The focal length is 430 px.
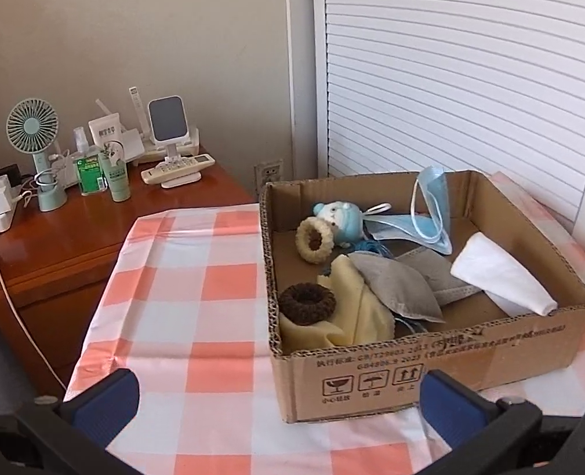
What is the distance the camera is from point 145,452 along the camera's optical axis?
10.82 inches

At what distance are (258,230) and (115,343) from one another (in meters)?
0.223

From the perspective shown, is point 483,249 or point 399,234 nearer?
point 483,249

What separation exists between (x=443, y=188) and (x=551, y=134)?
259 mm

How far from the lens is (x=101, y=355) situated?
0.353 metres

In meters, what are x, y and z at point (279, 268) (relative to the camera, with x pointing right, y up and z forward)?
(-0.013, -0.031, 0.429)

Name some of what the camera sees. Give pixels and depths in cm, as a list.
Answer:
- glossy wooden nightstand (82, 241): 62.9 cm

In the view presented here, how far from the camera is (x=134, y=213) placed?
2.259 ft

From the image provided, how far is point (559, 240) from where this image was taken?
47.5 cm

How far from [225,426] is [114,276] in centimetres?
24.8

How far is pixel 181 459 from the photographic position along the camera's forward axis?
273mm

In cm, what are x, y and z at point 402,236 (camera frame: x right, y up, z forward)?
(11.4, 0.2, 44.0)

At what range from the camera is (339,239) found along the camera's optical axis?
17.28 inches

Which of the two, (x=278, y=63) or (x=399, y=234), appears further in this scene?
(x=278, y=63)

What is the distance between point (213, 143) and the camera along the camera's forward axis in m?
1.062

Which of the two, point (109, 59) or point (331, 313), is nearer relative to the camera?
point (331, 313)

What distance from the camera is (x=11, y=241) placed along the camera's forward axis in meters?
0.641

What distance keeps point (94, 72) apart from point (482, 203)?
0.818 m
